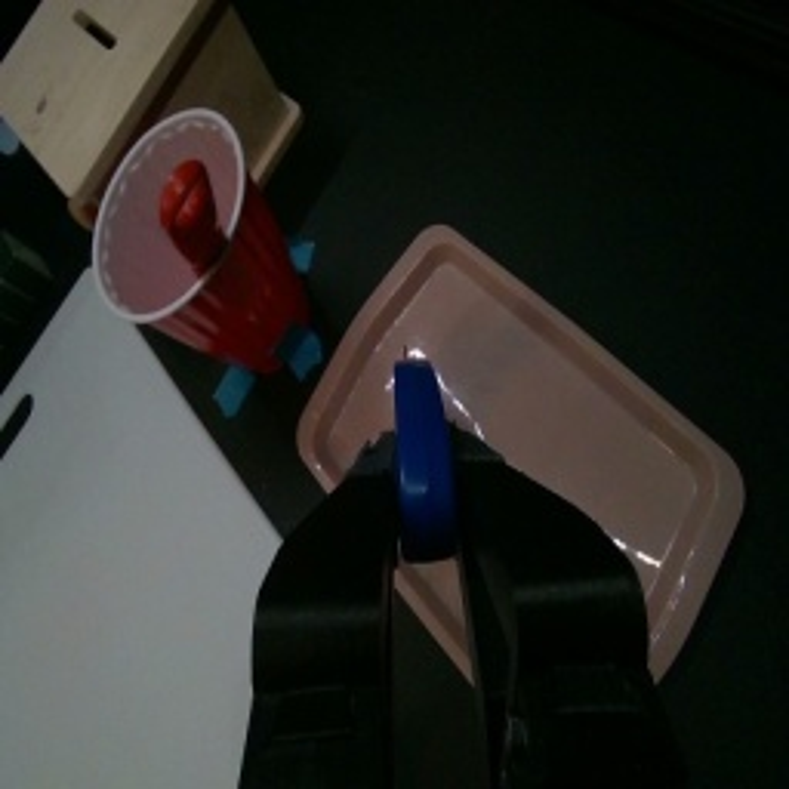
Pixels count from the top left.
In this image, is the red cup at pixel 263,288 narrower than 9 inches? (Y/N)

Y

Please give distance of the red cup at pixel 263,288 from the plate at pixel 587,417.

approx. 7.4 inches

